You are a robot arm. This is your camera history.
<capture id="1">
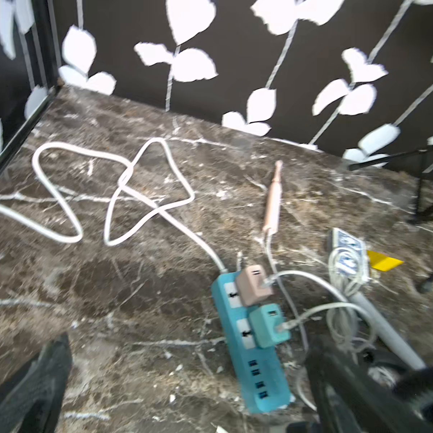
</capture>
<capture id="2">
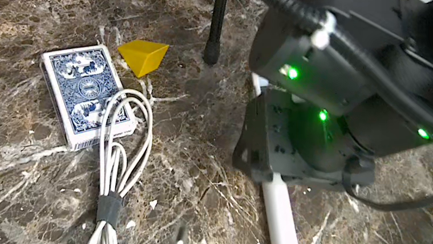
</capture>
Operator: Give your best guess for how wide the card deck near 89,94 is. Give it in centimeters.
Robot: 6.4
